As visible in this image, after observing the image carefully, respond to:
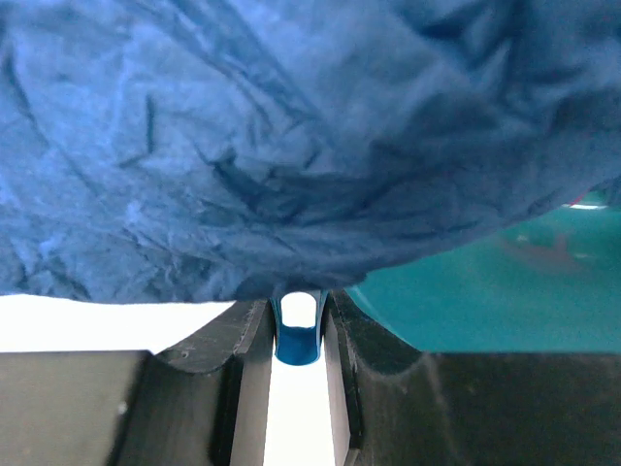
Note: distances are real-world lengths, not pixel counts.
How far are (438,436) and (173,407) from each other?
0.026 metres

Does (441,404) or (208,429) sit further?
(208,429)

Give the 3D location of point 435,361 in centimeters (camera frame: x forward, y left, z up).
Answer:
(3.4, -1.2, -1.1)

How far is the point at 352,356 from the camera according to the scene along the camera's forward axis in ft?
0.241

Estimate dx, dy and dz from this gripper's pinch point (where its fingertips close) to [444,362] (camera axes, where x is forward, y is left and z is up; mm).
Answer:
(-116, -14, 7)

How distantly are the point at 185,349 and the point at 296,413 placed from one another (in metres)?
0.303

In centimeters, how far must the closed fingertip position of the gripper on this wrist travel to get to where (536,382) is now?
11.9

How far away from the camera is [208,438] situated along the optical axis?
53 mm

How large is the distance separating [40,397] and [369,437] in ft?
0.150

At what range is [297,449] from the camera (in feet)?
1.103

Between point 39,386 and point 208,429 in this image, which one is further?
point 208,429

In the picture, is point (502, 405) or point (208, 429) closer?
point (502, 405)

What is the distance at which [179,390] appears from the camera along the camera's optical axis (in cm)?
4.1

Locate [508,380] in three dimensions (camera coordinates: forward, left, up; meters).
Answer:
(0.033, -0.018, -0.012)

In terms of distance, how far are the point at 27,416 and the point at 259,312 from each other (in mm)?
71

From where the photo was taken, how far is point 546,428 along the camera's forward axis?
30 mm

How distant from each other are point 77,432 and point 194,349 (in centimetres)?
4.7

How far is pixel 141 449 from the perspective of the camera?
0.105 feet

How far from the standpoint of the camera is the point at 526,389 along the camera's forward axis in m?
0.032

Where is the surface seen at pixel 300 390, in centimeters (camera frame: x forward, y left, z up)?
(35.3, 0.2, -14.3)

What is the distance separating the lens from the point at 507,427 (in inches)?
1.19

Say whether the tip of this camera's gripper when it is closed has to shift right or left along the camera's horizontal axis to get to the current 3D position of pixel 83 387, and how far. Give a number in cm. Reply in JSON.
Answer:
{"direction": "left", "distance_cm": 1.7}

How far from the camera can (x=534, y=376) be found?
0.033m
